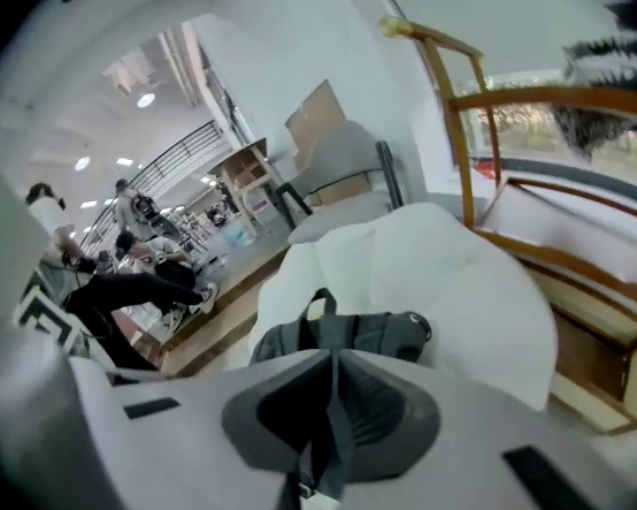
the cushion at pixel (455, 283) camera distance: 24.5 centimeters
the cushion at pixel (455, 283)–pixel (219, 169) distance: 177.5 centimeters
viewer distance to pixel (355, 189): 95.7 centimeters
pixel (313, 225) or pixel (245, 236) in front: pixel (313, 225)
